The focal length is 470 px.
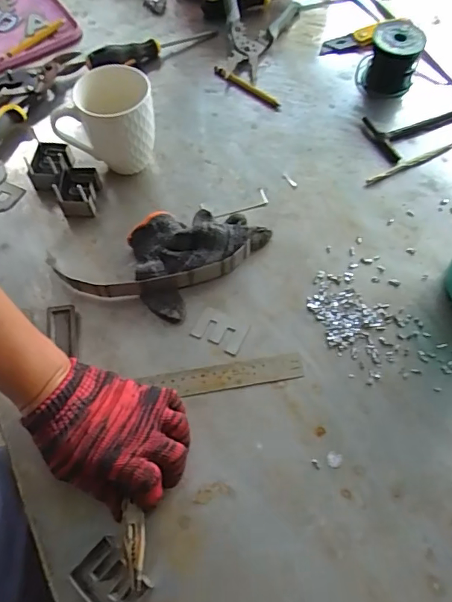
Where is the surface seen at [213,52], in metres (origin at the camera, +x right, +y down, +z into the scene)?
(-0.018, -0.368, 0.700)

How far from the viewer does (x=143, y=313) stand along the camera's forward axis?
512 mm

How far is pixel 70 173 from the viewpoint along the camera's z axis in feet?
1.869

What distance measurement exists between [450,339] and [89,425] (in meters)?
0.365

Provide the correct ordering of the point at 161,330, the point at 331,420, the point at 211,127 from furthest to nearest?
the point at 211,127
the point at 161,330
the point at 331,420

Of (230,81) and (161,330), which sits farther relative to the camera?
(230,81)

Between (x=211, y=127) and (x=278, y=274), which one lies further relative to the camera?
(x=211, y=127)

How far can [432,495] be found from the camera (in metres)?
0.421

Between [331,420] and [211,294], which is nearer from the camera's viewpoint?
[331,420]

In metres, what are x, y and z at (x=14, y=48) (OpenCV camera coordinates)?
(-0.309, -0.369, 0.692)

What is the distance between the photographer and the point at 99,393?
42.2cm

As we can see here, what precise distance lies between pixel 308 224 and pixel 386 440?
258 mm

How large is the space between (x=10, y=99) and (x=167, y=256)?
0.348m

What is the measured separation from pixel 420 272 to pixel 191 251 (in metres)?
0.256

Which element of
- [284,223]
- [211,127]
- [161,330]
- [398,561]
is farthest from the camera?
[211,127]

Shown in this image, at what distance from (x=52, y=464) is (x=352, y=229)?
1.319ft

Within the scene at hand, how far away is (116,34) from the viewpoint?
2.457ft

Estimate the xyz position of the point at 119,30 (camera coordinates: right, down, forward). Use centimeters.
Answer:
(-16.7, -42.5, 74.4)

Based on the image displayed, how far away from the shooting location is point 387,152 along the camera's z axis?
61.4cm

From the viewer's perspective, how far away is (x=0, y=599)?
42.3cm

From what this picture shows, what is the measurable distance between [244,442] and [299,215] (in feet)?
0.906

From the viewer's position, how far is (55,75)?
66.6cm

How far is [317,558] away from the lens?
0.396m
